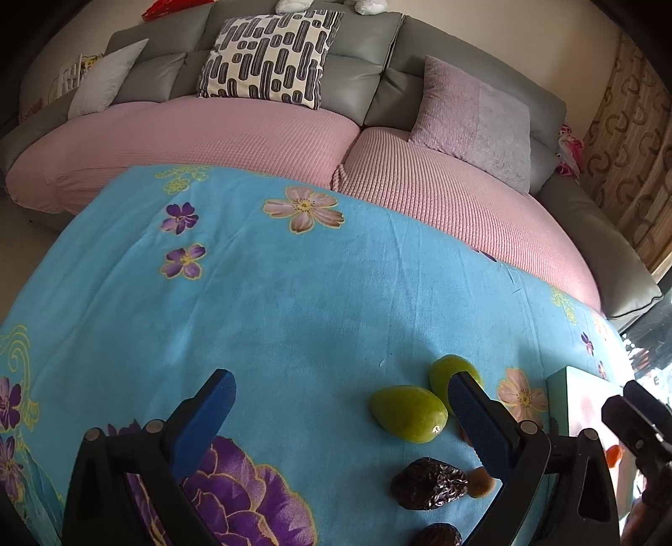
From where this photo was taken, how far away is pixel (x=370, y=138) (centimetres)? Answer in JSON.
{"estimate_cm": 58.0}
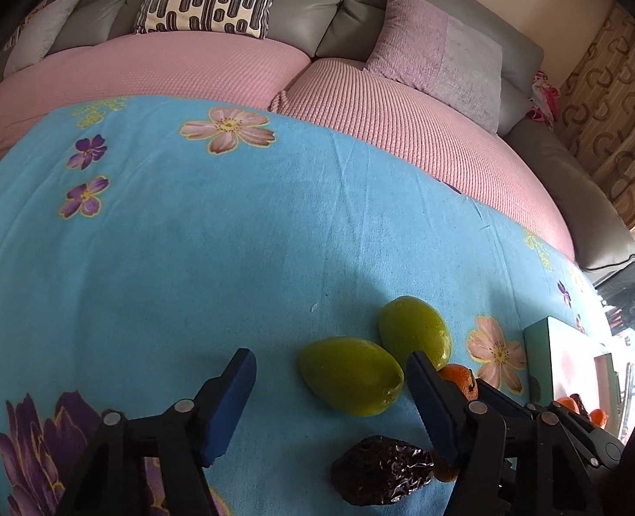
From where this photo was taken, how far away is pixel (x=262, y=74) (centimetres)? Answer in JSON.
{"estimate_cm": 36.9}
